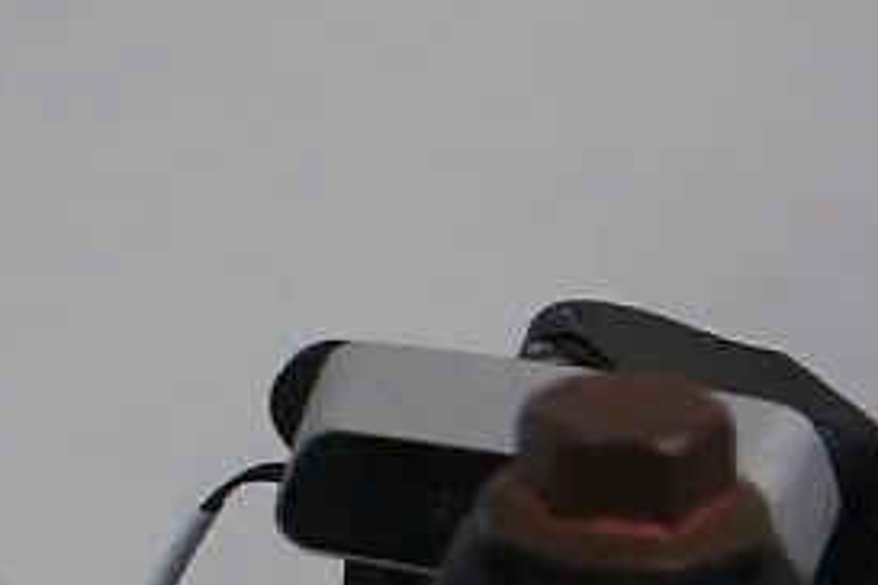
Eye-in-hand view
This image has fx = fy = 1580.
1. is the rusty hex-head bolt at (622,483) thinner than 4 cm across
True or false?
true
